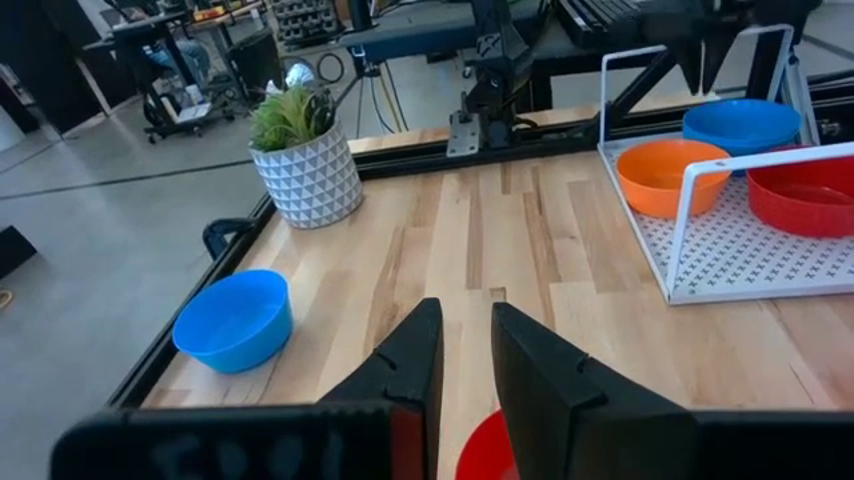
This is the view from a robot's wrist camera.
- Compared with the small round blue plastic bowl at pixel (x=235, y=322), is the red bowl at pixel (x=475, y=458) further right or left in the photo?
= right
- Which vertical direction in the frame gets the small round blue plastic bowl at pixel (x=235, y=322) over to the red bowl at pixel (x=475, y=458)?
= down
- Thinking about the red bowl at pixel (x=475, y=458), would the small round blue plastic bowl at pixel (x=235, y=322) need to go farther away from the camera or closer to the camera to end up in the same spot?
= closer
